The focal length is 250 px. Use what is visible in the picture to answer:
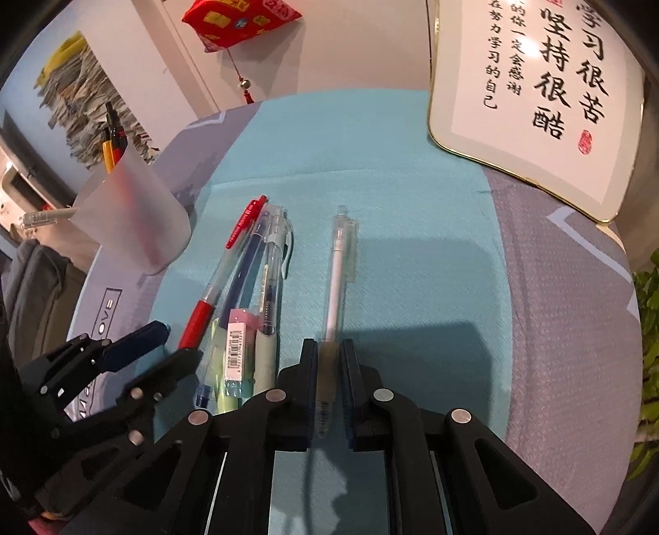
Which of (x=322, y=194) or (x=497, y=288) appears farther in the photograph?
(x=322, y=194)

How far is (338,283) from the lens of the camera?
143 millimetres

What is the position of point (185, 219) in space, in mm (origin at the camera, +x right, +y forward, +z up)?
(-123, 192, 53)

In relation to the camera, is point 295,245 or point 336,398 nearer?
point 336,398

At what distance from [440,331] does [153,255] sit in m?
0.214

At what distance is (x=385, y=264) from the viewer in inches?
5.77

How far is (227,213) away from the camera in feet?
0.642

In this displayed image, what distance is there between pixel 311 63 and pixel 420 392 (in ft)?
1.901

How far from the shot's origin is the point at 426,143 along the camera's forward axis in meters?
0.186

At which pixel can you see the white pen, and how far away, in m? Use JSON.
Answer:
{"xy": [336, 284], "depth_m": 0.143}

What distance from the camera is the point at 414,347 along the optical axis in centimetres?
12.3

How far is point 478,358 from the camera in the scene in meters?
0.112

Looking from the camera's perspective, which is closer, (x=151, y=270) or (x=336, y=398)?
(x=336, y=398)

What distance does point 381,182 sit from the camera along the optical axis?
0.574 feet

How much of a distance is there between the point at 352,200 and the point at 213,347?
0.133 metres

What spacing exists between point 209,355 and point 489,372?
6.22 inches

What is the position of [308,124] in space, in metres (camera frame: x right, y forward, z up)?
(-0.020, 0.232, 0.166)

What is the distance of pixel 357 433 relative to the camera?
0.067 m
